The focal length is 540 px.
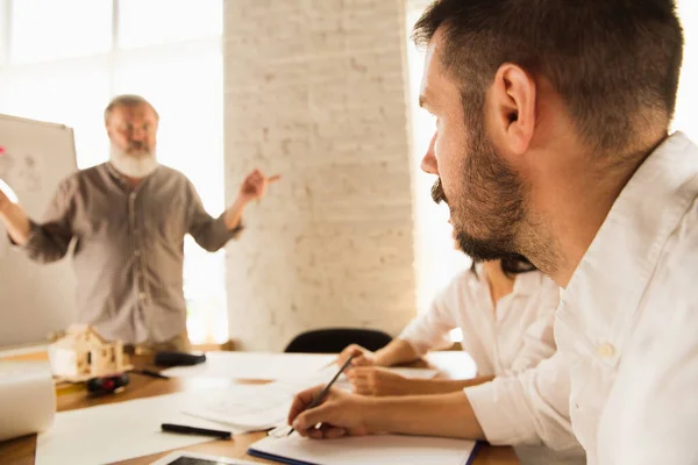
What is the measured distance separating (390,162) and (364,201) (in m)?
0.23

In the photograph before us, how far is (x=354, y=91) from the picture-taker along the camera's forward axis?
2682mm

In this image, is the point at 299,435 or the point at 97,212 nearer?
the point at 299,435

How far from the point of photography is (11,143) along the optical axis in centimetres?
202

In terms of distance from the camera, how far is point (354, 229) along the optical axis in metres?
2.66

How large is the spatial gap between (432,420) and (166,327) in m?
1.70

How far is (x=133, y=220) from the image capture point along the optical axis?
2221 mm

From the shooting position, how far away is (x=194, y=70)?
302 cm

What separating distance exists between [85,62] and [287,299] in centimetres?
195

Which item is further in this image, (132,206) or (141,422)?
(132,206)

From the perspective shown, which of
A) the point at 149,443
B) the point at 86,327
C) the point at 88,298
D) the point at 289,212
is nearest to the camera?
the point at 149,443

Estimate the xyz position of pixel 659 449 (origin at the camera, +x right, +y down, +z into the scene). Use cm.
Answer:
(23, 16, 40)

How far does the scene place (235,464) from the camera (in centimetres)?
68

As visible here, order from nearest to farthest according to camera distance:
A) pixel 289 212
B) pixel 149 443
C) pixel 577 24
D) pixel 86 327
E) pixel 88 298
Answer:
pixel 577 24
pixel 149 443
pixel 86 327
pixel 88 298
pixel 289 212

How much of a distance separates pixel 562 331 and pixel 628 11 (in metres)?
0.33

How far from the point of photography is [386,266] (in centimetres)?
262

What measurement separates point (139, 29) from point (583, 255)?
3222 millimetres

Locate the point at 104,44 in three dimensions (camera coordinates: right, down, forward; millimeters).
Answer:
(-1479, -1135, 3234)

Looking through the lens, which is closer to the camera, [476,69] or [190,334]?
[476,69]

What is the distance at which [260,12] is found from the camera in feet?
9.31

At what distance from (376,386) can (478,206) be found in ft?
1.51

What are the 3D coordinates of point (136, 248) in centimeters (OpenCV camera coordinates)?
(-87, 6, 220)

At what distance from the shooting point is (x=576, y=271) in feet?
1.77
